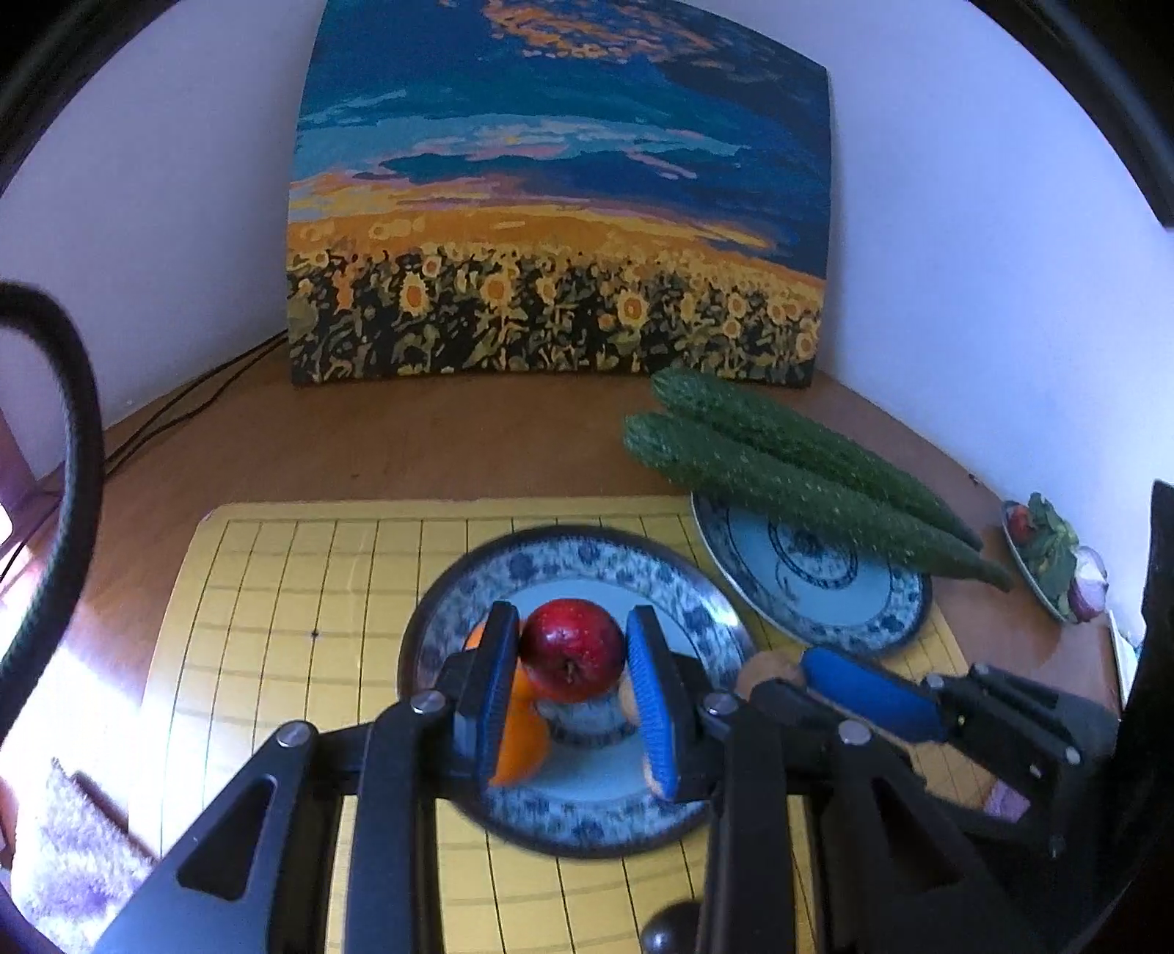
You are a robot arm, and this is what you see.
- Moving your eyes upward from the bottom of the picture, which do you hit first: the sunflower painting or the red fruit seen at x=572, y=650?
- the red fruit
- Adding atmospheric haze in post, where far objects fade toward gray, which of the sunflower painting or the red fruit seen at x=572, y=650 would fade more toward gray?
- the sunflower painting
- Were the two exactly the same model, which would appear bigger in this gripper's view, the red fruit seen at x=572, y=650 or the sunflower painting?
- the red fruit
